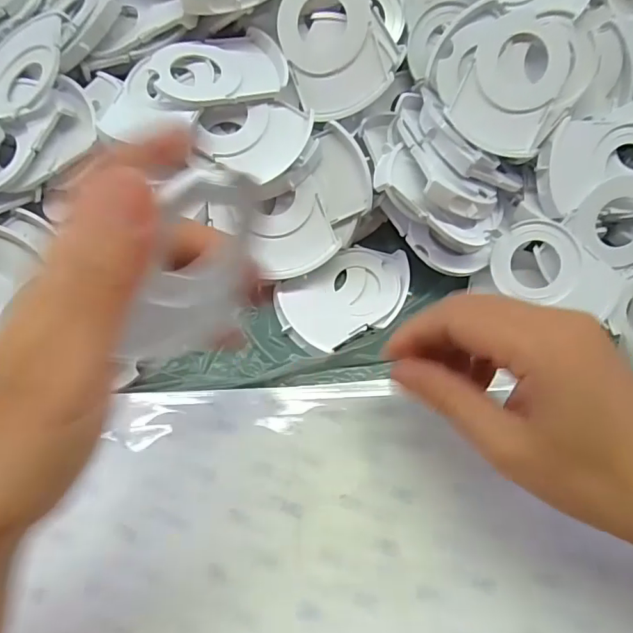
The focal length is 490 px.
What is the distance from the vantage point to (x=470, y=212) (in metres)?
0.28

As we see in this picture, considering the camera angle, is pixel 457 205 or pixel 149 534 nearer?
pixel 149 534

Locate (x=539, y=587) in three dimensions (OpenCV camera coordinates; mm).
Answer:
(109, 133, 236)

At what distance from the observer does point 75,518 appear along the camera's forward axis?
243mm

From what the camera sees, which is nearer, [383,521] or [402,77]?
[383,521]

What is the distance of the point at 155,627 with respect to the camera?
0.23 m

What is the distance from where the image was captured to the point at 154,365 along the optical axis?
0.29m

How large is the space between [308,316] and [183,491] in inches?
4.85

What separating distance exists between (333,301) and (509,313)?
0.465 ft

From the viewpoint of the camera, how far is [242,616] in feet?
0.75

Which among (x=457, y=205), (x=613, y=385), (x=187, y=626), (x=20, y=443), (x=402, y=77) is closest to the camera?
(x=20, y=443)

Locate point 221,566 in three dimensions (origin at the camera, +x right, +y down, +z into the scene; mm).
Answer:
(-48, 126, 238)

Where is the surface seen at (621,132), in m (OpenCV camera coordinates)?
(0.186, -0.112, 0.310)

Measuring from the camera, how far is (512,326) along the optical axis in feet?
0.59

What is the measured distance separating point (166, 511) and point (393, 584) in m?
0.12

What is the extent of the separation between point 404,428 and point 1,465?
196mm

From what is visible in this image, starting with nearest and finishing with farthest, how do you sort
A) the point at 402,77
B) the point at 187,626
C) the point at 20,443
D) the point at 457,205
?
1. the point at 20,443
2. the point at 187,626
3. the point at 457,205
4. the point at 402,77

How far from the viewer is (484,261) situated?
0.30 metres

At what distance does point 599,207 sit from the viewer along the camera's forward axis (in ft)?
0.99

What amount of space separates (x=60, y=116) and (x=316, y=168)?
0.512 ft

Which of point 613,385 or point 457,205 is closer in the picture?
point 613,385

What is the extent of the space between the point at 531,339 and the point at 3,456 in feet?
0.56

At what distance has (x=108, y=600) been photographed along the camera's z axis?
23.0 cm
